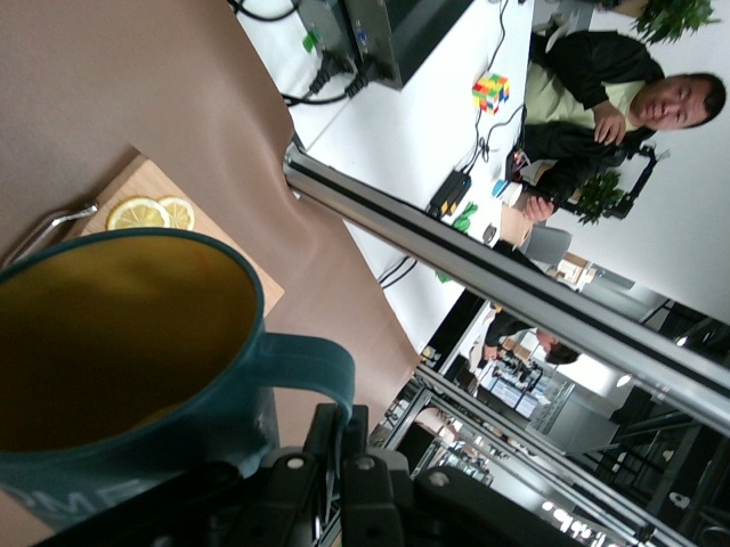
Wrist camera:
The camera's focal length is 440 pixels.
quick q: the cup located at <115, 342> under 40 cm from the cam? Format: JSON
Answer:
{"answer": true}
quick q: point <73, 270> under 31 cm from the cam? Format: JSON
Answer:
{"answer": true}
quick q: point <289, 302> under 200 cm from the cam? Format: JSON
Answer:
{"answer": true}
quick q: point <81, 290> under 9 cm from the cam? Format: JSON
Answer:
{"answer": false}
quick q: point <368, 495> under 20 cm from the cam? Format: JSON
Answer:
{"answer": true}
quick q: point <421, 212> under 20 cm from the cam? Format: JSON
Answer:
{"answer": false}
